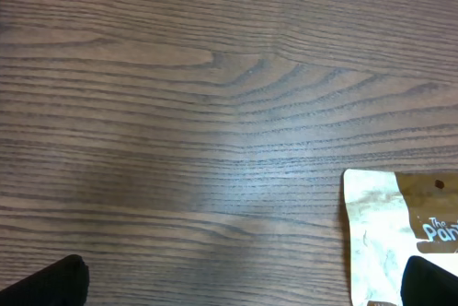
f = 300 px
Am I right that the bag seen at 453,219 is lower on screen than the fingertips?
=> no
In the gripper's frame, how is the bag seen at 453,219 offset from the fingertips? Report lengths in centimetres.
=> 16.4 right / 6.5 down / 11.7 forward
